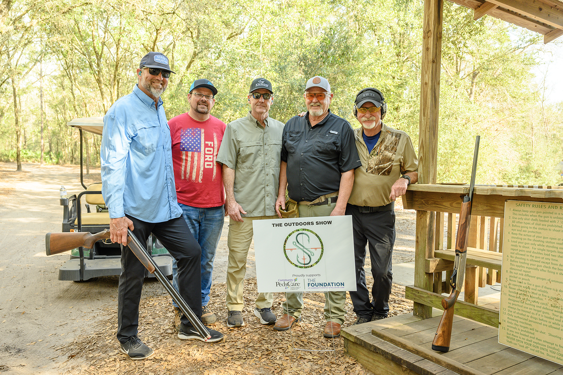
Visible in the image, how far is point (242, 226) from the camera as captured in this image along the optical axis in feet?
13.7

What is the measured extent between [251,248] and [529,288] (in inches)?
253

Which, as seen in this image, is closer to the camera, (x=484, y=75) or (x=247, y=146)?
(x=247, y=146)

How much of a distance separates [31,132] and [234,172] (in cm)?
7257

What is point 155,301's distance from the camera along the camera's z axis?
5148 millimetres

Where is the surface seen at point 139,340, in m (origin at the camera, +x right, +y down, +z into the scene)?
(-1.35, 1.46, 3.62)

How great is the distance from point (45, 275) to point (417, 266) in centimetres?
609

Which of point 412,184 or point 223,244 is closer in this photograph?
point 412,184

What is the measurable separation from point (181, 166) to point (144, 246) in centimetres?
94

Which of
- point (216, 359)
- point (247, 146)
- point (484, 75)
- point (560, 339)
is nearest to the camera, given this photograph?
point (560, 339)

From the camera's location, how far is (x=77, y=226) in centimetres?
560

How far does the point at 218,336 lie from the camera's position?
3.79 m

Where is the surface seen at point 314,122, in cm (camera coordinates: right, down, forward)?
(35, -69, 404)

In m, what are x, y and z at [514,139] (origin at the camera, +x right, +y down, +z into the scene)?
(12.67, -2.63, 20.69)

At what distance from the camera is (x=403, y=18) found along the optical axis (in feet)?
57.4

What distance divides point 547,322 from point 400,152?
6.17 ft

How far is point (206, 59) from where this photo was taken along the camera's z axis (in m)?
16.8

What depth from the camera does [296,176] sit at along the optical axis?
13.1ft

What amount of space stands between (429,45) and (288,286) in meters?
2.69

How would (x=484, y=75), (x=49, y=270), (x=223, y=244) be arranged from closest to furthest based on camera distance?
1. (x=49, y=270)
2. (x=223, y=244)
3. (x=484, y=75)

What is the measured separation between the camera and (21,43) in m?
20.5

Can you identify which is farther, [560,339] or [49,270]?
[49,270]

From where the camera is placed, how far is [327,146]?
3.87 metres
